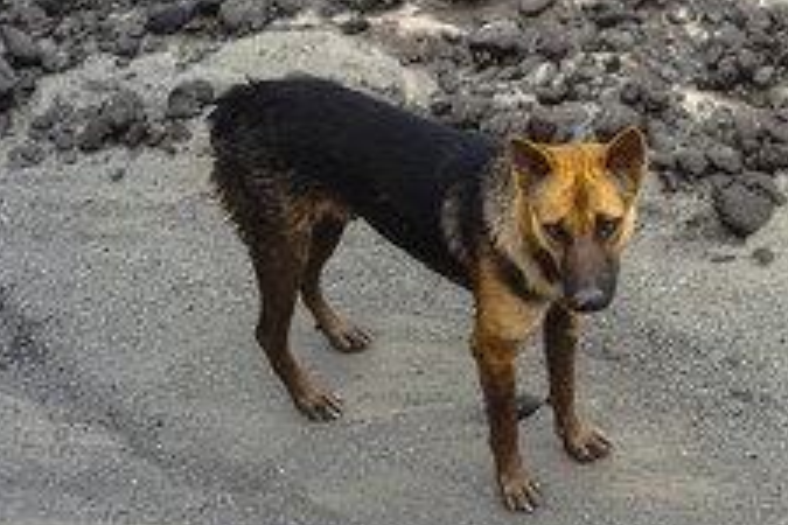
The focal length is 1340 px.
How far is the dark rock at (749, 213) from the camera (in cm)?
571.1
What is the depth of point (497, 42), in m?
6.48
